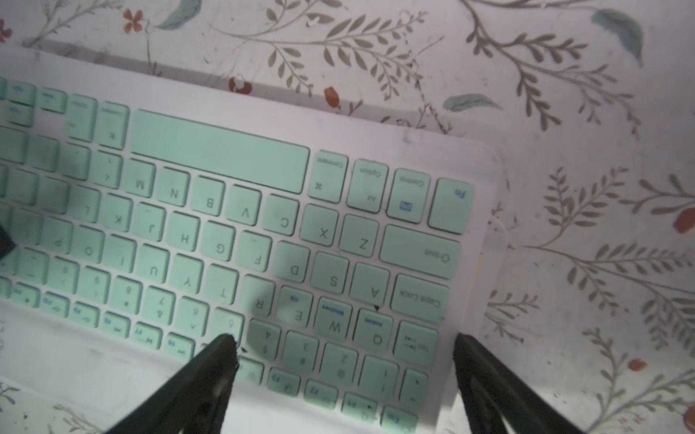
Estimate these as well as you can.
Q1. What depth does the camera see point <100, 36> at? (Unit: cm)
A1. 12.9 cm

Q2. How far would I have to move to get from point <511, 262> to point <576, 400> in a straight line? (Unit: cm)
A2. 6.5 cm

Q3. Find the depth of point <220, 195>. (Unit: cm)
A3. 11.0 cm

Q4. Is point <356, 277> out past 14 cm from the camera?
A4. no

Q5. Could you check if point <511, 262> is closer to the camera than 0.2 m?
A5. yes

